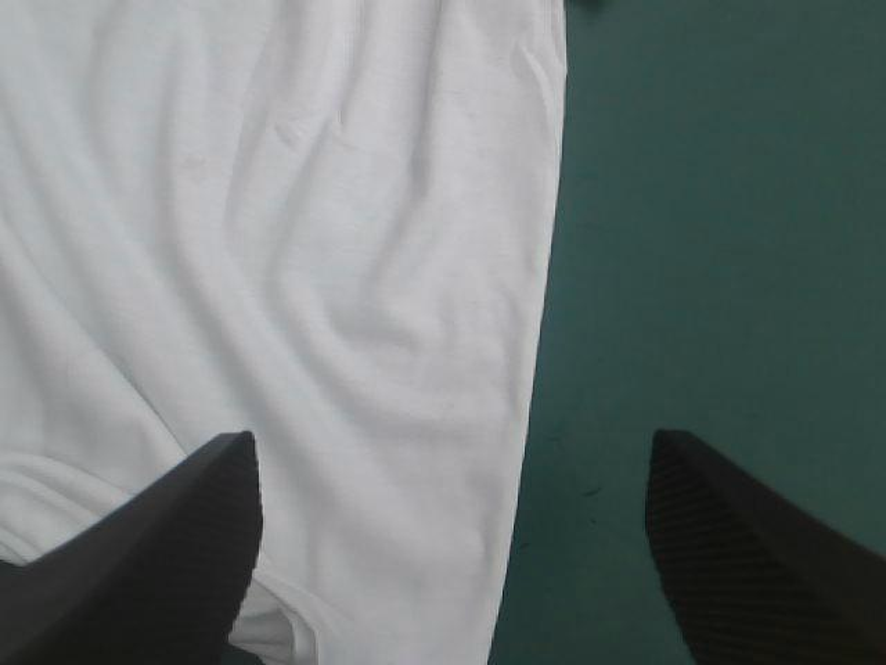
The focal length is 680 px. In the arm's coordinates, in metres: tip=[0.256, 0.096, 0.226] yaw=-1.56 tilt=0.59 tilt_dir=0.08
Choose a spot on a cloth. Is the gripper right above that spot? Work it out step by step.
Cloth: at (278, 207)
Going straight down, the gripper lands at: (458, 466)
Error right in the picture ≈ -0.076 m
Error up in the picture ≈ 0.103 m
Picture right, in the arm's axes = (cos(yaw), sin(yaw)) = (cos(-1.56), sin(-1.56)) = (0.011, -1.000)
Picture up, in the arm's axes = (-sin(yaw), cos(yaw)) = (1.000, 0.011)
Move = error right · picture right + error up · picture up = -0.076 · (0.011, -1.000) + 0.103 · (1.000, 0.011) = (0.102, 0.077) m
Target = tip + move = (0.256, 0.096) + (0.102, 0.077) = (0.358, 0.173) m
Distance to move = √(0.102² + 0.077²) = 0.128 m
Lined up (within 0.02 m)? 0.128 ≥ 0.02, so no
